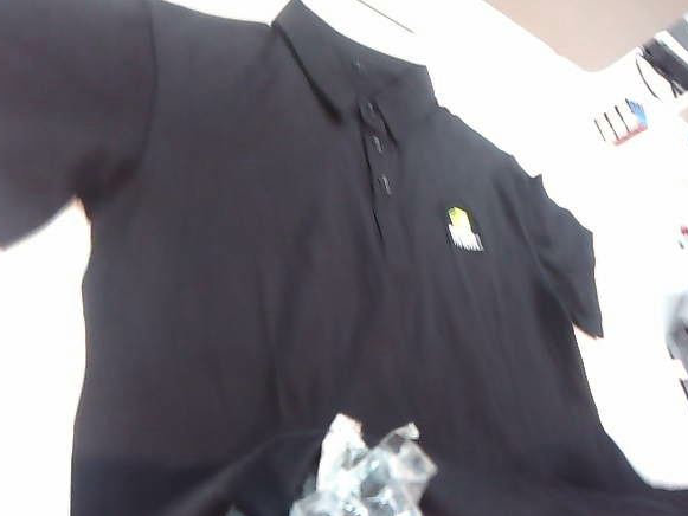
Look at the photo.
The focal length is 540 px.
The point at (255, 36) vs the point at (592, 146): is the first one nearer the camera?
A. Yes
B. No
A.
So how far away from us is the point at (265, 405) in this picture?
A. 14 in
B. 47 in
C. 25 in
A.
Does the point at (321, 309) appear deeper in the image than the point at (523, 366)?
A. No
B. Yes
A.
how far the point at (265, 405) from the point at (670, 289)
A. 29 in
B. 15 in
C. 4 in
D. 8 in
A.
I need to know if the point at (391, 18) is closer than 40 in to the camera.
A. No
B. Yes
B.
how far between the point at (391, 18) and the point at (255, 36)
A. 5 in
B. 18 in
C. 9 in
C.
